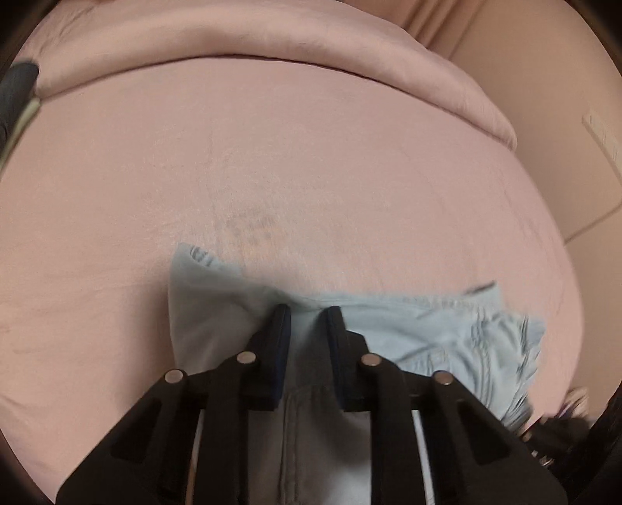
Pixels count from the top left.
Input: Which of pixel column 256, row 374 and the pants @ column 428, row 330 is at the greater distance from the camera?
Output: The pants @ column 428, row 330.
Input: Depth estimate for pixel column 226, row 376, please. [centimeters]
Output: 6.5 cm.
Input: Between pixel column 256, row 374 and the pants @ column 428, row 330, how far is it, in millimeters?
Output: 116 mm.
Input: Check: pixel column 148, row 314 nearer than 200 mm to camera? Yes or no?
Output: Yes.
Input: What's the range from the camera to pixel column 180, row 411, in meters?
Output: 0.051 m.
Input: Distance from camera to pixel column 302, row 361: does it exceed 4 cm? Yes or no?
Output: Yes.
